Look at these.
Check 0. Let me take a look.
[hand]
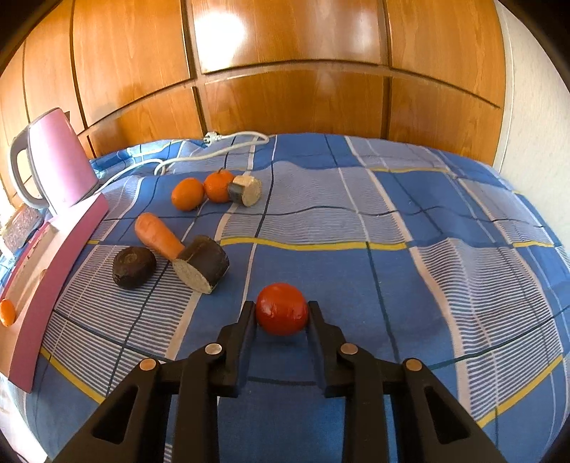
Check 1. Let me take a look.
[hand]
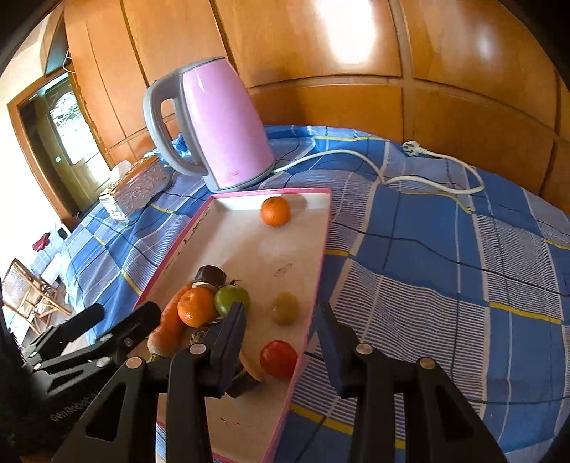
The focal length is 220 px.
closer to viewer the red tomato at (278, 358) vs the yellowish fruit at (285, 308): red tomato
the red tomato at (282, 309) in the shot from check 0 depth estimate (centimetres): 10.4
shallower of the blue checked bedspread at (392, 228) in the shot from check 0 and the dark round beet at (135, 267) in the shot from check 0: dark round beet
